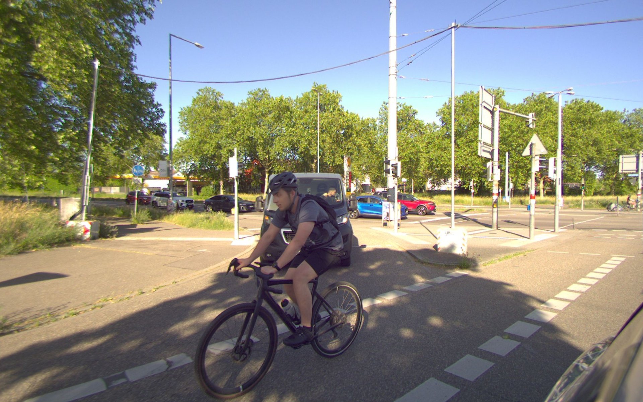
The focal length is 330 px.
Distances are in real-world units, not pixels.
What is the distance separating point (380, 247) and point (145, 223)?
44.4 ft

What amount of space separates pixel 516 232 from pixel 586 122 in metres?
55.2

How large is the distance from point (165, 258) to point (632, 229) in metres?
18.5

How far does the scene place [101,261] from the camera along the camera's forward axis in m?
7.69

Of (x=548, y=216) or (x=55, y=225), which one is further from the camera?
(x=548, y=216)

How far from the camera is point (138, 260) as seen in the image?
7.94 m

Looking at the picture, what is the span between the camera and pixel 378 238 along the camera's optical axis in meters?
12.3

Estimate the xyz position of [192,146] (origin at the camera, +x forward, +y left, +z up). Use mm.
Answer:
(50939, 19055, 7530)

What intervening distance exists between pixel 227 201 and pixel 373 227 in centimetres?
1553

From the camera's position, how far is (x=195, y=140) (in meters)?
52.0

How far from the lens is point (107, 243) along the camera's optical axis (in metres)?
10.3

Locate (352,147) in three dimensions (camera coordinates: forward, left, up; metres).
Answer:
(45.81, -4.91, 6.64)

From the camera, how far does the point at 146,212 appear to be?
2161 cm

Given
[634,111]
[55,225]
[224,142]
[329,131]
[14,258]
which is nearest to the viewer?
[14,258]

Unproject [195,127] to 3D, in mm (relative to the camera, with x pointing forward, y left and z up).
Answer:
(54611, 20049, 11031)

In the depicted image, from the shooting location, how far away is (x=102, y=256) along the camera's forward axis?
8.39 meters

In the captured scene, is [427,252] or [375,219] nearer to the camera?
[427,252]

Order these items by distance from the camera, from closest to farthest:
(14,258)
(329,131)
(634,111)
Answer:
(14,258) → (329,131) → (634,111)

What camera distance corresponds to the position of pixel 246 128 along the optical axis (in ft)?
157

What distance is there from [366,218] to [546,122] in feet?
140

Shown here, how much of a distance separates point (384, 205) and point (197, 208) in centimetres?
1996

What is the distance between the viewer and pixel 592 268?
7.06 meters

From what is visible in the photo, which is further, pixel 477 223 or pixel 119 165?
pixel 119 165
